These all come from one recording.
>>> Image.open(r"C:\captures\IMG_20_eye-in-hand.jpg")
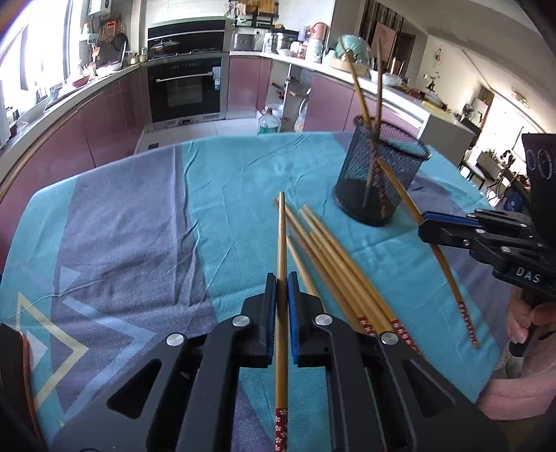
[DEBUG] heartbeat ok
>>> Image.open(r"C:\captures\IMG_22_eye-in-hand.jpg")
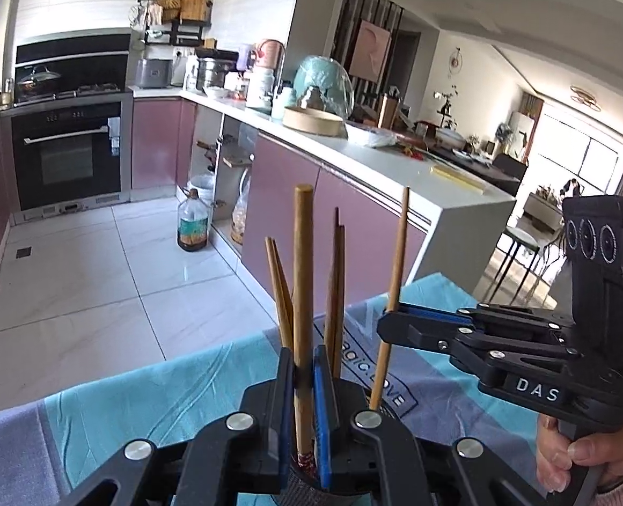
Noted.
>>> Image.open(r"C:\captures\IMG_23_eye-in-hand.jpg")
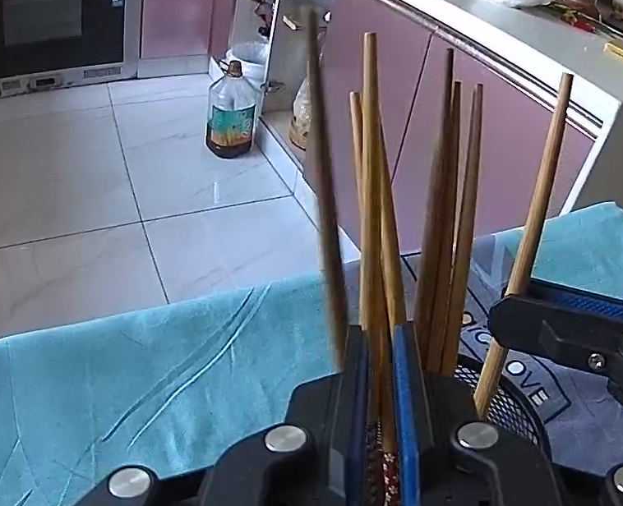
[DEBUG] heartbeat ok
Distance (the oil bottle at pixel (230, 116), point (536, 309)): 161 centimetres
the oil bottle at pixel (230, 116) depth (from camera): 164 centimetres
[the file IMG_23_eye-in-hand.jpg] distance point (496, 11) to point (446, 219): 84 centimetres
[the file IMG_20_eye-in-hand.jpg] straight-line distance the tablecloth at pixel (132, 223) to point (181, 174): 8 centimetres
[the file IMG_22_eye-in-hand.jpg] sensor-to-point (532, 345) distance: 16 centimetres
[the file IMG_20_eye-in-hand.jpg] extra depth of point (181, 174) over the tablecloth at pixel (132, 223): 5 centimetres
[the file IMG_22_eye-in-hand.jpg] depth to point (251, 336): 37 centimetres
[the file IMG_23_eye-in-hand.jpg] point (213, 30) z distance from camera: 210 centimetres
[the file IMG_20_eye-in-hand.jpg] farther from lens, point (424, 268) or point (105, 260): point (424, 268)
